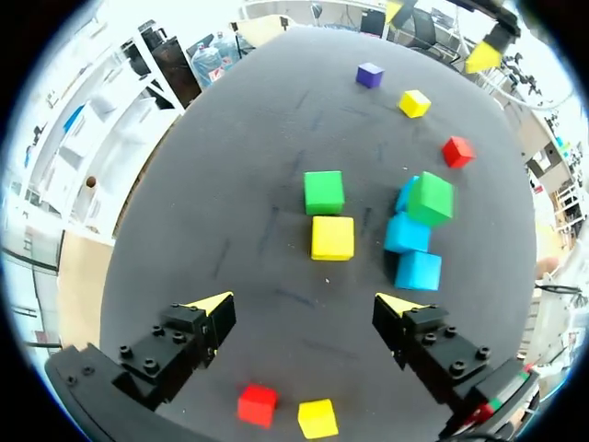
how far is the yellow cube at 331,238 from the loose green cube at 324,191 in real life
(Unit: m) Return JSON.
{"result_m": 0.038}
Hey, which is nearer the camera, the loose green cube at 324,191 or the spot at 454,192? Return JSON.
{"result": "loose green cube at 324,191"}
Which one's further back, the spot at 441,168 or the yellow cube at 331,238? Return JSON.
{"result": "spot at 441,168"}
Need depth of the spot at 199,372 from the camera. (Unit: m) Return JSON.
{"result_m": 0.138}
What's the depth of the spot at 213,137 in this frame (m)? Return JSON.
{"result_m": 0.213}
